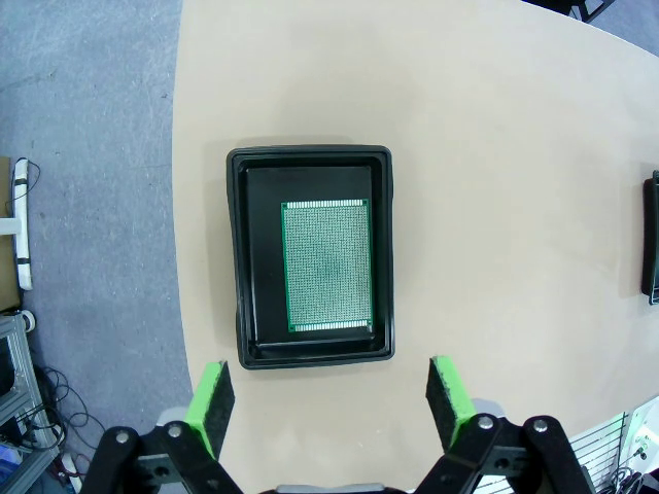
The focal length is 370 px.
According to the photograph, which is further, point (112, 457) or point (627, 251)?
point (627, 251)

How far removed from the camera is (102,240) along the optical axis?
1.113 meters

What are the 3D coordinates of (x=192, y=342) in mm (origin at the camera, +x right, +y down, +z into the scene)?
(-132, 86, 330)

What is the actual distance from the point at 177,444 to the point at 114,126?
1.304 metres

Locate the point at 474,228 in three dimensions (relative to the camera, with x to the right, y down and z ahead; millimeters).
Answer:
(146, -23, 358)

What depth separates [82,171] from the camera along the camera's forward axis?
107.8 cm

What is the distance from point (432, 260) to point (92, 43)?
1437 millimetres

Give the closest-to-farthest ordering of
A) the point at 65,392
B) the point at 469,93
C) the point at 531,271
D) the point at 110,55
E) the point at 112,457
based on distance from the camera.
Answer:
the point at 112,457
the point at 469,93
the point at 531,271
the point at 110,55
the point at 65,392

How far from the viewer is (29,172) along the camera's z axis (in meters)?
1.041

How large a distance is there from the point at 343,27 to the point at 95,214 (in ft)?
3.730

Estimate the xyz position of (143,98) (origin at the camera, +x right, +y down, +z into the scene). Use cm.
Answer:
(-63.9, -52.6, 108.4)

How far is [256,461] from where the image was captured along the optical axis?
349mm

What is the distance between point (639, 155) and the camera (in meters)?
0.387

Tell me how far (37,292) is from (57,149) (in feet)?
1.774

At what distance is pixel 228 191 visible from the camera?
0.294 m

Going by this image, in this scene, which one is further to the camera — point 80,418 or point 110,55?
point 80,418

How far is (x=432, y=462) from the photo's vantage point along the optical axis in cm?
37.9

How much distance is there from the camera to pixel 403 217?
0.347 metres

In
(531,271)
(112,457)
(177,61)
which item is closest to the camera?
(112,457)

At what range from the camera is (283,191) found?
0.327 m

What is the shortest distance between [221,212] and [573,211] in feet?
1.279

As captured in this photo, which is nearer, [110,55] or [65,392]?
[110,55]

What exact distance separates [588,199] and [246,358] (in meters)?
0.427
